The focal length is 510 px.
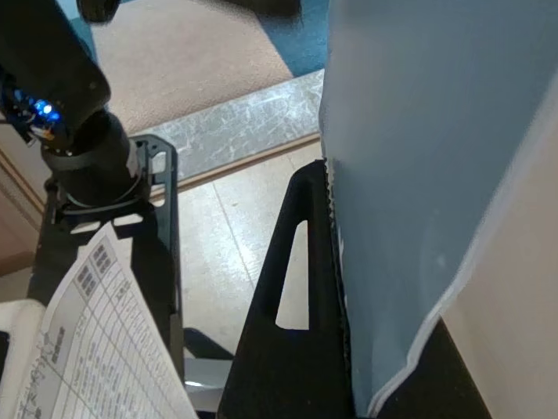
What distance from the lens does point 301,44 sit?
1.553 meters

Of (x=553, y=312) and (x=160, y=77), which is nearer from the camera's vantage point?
(x=553, y=312)

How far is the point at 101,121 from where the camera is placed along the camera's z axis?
494 mm

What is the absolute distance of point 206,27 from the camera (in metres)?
1.691

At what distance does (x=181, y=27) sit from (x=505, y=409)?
1489 millimetres

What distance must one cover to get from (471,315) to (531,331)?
0.243 m

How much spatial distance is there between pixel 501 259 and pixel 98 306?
60.9 cm

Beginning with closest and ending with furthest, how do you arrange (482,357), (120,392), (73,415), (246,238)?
(73,415) < (120,392) < (482,357) < (246,238)

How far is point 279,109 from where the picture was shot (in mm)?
1380

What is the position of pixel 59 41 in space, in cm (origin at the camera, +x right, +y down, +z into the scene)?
(-18.1, -13.9, 41.5)

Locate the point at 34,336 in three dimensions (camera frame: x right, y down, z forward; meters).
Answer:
(-0.111, 0.058, 0.228)

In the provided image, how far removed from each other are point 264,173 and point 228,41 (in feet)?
1.940

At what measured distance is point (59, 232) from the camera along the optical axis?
538 millimetres

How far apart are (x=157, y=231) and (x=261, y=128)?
33.67 inches

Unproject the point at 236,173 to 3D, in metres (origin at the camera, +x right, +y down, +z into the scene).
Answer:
(-0.107, -0.090, 1.278)

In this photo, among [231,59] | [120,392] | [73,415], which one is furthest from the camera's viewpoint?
[231,59]

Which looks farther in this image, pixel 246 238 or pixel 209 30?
pixel 209 30

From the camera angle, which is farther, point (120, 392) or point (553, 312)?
point (553, 312)

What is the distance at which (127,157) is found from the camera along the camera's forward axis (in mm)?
524

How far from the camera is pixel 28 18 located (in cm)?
39.0

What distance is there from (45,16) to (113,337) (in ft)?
0.872

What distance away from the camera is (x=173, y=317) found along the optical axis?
0.471 metres

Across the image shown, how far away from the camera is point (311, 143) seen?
129.6 cm
